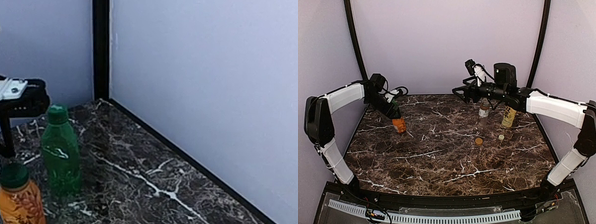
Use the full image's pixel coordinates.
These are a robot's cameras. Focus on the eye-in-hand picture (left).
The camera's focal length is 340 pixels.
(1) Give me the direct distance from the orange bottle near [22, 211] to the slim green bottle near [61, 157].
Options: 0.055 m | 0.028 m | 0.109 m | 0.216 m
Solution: 0.109 m
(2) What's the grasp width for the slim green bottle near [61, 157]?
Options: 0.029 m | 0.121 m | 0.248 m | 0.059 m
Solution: 0.059 m
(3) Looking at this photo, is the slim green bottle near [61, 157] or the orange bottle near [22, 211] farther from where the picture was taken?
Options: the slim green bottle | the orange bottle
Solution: the slim green bottle
